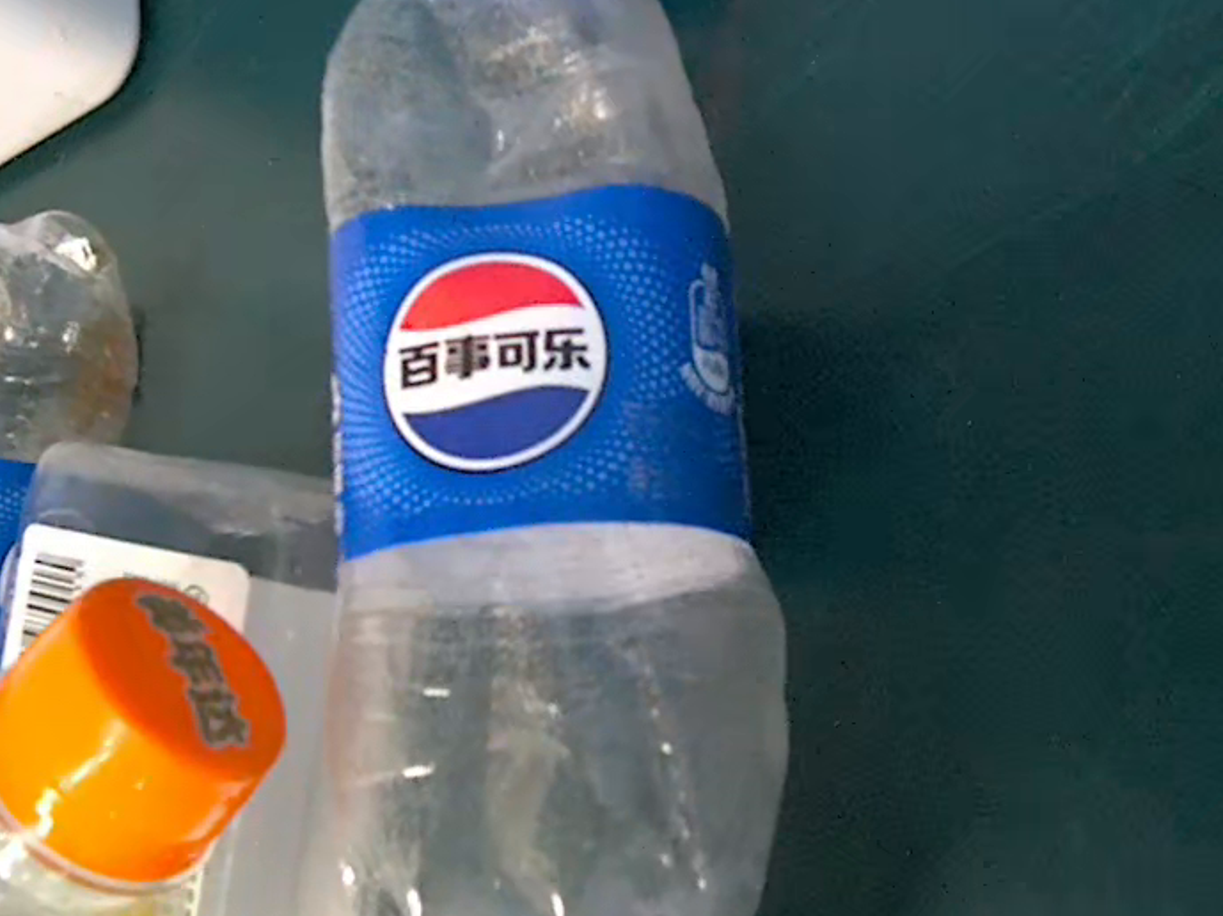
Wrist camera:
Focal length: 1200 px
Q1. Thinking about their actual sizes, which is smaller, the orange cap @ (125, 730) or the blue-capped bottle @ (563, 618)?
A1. the orange cap

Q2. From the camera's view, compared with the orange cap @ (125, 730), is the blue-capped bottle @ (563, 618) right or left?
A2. right

